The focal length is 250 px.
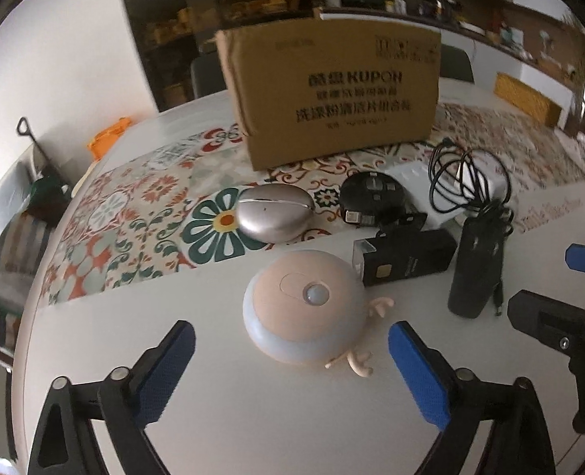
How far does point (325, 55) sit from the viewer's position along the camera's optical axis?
17.1 centimetres

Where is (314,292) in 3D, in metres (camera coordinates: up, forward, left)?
(-0.027, 0.121, -0.011)

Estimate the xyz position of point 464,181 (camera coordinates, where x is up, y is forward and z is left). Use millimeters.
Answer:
(52, 175, -150)

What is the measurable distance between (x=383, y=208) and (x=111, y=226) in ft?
0.961

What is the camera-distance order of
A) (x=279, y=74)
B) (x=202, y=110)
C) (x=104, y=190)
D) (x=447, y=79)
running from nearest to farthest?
(x=279, y=74), (x=104, y=190), (x=202, y=110), (x=447, y=79)

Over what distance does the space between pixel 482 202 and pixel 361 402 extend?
145mm

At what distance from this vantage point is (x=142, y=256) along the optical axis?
200 millimetres

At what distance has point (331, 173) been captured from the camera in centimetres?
24.3

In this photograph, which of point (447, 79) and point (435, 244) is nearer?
point (435, 244)

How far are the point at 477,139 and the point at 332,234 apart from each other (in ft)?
1.049

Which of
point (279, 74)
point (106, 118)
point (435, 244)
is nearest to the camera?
point (435, 244)

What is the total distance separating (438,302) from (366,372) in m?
0.069

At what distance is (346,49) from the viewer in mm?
169

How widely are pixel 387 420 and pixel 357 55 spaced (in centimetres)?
27.6

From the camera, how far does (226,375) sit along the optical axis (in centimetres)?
12.7

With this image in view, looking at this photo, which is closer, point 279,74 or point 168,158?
point 279,74

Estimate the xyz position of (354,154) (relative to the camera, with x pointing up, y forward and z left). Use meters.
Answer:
(0.094, 0.262, -0.069)

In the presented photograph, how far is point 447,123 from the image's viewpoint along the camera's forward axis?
0.319 metres

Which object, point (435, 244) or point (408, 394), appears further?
point (435, 244)

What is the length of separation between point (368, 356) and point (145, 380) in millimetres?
113

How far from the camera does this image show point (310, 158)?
0.253 meters

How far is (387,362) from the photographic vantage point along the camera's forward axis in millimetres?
122

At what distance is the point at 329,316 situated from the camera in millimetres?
114
